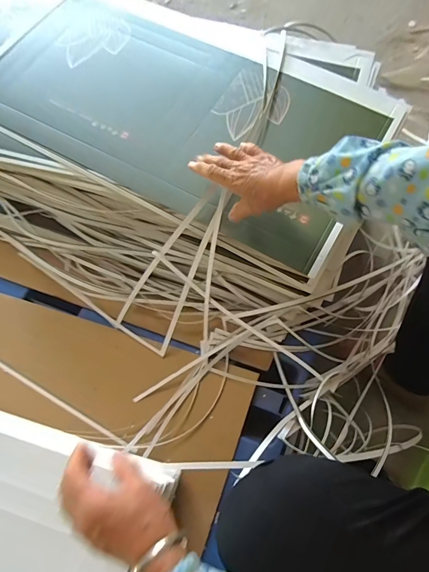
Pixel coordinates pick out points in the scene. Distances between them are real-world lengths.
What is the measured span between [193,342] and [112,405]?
0.579ft

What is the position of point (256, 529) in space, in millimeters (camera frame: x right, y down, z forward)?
(43, 238, 336)

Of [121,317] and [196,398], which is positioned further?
[121,317]

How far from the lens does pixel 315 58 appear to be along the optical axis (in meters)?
0.703

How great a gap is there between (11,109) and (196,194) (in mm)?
360

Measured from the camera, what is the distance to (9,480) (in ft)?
1.692

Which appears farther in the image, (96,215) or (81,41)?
(81,41)

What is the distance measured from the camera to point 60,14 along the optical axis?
2.731ft

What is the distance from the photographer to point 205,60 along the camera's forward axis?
2.377ft

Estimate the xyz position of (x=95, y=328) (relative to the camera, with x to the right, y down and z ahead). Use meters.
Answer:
(-0.209, 0.085, 0.727)

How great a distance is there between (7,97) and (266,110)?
44.5 centimetres

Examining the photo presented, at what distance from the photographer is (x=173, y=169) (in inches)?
24.74

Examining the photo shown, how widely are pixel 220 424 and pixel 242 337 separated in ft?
0.510

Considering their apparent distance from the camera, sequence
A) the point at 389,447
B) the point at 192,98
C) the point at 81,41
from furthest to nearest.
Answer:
1. the point at 81,41
2. the point at 192,98
3. the point at 389,447

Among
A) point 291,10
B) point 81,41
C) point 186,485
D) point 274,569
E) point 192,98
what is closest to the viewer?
point 274,569

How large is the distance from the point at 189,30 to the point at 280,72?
19.9 cm

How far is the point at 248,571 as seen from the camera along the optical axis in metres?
0.314

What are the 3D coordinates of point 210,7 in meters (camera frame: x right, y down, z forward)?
(0.011, -0.865, 1.292)

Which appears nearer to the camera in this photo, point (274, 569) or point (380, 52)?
point (274, 569)

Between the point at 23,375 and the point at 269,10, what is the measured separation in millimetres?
1306

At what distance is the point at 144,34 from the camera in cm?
76.3

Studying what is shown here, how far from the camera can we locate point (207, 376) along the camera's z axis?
0.658 meters

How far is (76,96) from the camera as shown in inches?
28.16
